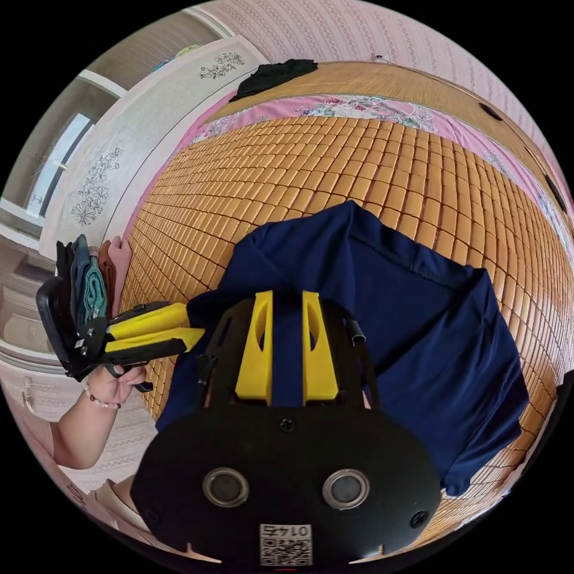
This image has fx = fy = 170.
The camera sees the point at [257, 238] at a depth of 0.21m.
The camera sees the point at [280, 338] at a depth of 0.19m.
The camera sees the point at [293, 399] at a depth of 0.17m.
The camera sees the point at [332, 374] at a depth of 0.06m.
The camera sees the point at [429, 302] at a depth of 0.14m.
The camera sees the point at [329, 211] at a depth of 0.18m.
